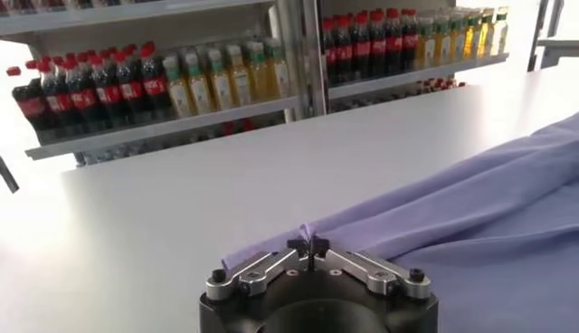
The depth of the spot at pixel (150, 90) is 98 cm.
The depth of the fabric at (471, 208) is 28 cm.
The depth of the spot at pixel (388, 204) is 29 cm.
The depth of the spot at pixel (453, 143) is 42 cm.
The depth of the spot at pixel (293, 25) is 103 cm.
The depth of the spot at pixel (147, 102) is 100 cm.
